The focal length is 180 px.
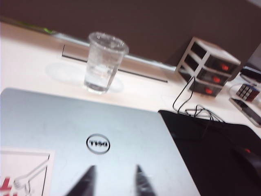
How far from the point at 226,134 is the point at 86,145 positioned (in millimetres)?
402

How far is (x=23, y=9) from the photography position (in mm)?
566

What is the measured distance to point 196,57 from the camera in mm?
681

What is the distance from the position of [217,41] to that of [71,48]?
0.568 meters

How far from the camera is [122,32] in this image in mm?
664

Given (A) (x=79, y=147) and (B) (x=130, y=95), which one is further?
(B) (x=130, y=95)

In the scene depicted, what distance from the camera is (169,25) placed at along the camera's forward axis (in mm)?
682

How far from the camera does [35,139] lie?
26.8 centimetres

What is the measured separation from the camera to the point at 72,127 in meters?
0.312

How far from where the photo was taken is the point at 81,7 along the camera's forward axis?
592 mm

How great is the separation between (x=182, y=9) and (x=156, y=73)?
0.239 metres

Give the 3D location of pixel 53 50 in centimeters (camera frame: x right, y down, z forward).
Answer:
(-23.9, -14.1, 55.1)

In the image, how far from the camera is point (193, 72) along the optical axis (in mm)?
682

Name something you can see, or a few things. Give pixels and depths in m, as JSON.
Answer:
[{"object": "round Dell logo", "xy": [98, 143], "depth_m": 0.305}]

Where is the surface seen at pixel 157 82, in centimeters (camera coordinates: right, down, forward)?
(8.0, -5.7, 65.1)

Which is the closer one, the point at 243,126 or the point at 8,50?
the point at 8,50

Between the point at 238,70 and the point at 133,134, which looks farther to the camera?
the point at 238,70
